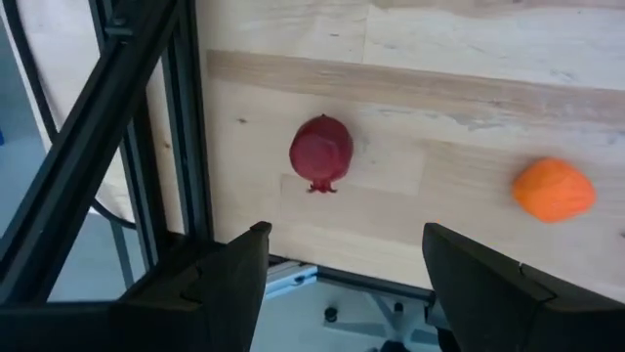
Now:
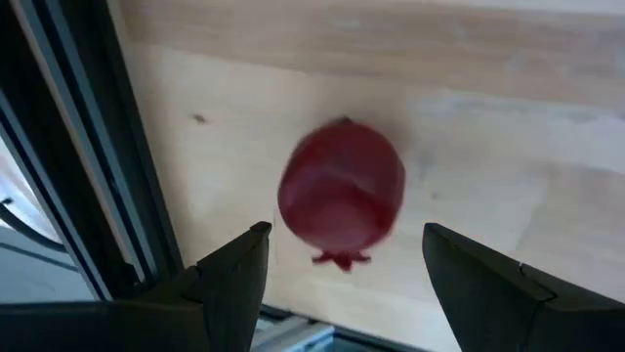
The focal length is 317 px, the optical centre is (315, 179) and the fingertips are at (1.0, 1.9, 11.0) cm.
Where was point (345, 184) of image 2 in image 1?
[324, 142]
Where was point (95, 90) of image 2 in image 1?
[187, 102]
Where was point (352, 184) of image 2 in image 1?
[327, 142]
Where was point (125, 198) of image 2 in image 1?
[190, 171]
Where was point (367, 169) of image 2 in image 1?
[334, 136]
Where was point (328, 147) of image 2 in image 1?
[315, 126]
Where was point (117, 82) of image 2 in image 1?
[197, 99]
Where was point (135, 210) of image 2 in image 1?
[195, 180]
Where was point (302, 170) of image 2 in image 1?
[302, 137]
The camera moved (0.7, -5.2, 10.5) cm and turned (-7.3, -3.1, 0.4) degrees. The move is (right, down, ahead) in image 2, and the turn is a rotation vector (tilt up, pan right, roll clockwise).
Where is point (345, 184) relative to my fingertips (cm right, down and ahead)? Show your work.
In image 1: (324, 142)
Lens distortion: small
With the camera's turn undone = (324, 142) rotated by (7.3, 3.1, -0.4) degrees = (341, 100)
Parallax in y = 100 - 184 = -84 px
Pixels from centre = 100 - 179 = -79 px
Depth = (focal length · move down - pixels from centre · move ahead) / parallax = (317 · (-5.2) - (-79) · 10.5) / (-84) = (-1648.4 - (-829.5)) / (-84) = -818.9 / (-84) = 9.7 cm
Right of the camera = (x - centre x) · depth / focal length = (345 - 315) · 9.7 / 317 = 0.9 cm
Down from the camera = (y - centre y) · depth / focal length = (184 - 179) · 9.7 / 317 = 0.2 cm
From the fingertips = (right, down, depth) - fingertips = (0.9, 0.2, 9.7) - (1.0, 1.9, 11.0) = (-0.1, -1.7, -1.3) cm
If I closed now, would that point be between the fingertips? no
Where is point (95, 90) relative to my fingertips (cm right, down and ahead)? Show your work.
In image 1: (187, 102)
Lens distortion: small
With the camera's turn undone = (187, 102) rotated by (7.3, 3.1, -0.4) degrees = (201, 61)
Parallax in x = 201 - 95 = 106 px
Pixels from centre = 201 - 315 = -114 px
Depth = (focal length · move right - pixels from centre · move ahead) / parallax = (317 · 0.7 - (-114) · 10.5) / 106 = (221.9 - (-1197)) / 106 = 1418.9 / 106 = 13.4 cm
Right of the camera = (x - centre x) · depth / focal length = (95 - 315) · 13.4 / 317 = -9.3 cm
Down from the camera = (y - centre y) · depth / focal length = (90 - 179) · 13.4 / 317 = -3.8 cm
From the fingertips = (right, down, depth) - fingertips = (-9.3, -3.8, 13.4) - (1.0, 1.9, 11.0) = (-10.3, -5.7, 2.4) cm
If I closed now, would that point be between the fingertips? no
